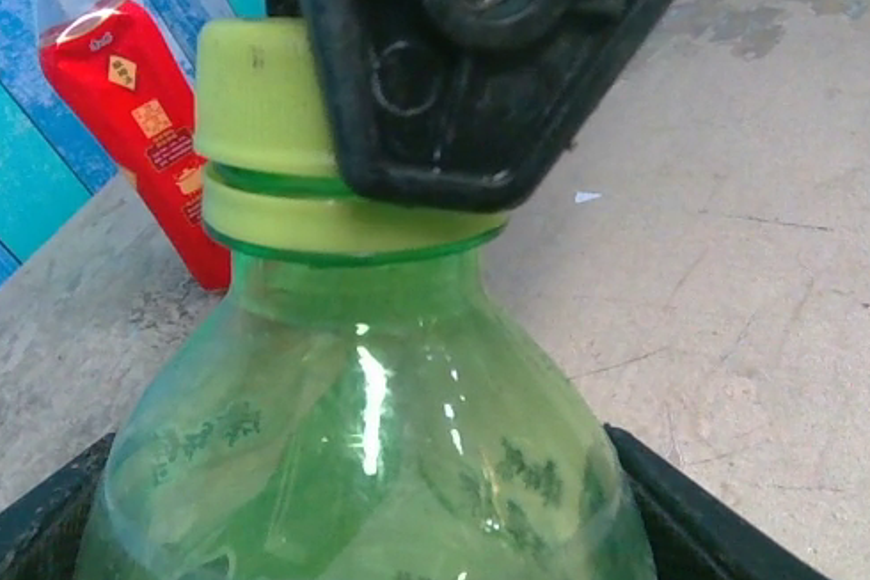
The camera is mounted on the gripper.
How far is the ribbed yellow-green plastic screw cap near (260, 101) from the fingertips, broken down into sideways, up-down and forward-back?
Left: 9 mm, up: 56 mm, back: 13 mm
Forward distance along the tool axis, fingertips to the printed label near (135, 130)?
279 mm
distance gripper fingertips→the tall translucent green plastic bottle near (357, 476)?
35 mm
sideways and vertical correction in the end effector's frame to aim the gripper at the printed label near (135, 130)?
Left: 121 mm, down: 47 mm
